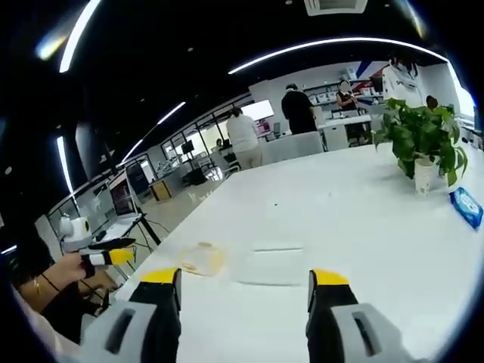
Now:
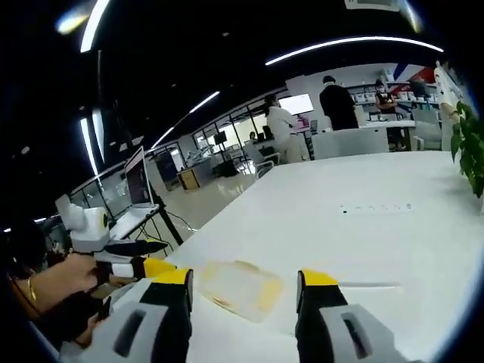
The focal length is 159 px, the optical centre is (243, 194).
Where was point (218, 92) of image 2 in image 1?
[184, 103]
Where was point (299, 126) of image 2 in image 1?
[261, 131]
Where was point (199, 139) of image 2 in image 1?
[167, 149]
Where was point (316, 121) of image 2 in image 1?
[279, 123]
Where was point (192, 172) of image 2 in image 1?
[163, 183]
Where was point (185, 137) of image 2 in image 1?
[154, 148]
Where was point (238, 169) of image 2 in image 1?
[207, 176]
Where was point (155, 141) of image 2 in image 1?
[125, 154]
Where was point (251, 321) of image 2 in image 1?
[209, 277]
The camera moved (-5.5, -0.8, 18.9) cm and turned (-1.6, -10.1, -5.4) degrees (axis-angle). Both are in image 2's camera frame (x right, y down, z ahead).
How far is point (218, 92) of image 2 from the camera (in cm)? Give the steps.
Match in image 1: (184, 103)
Lens distortion: too large to triangulate
Depth ≈ 352.3 cm
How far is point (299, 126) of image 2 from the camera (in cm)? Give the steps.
Match in image 1: (261, 131)
Lens distortion: too large to triangulate
Depth ≈ 233.0 cm
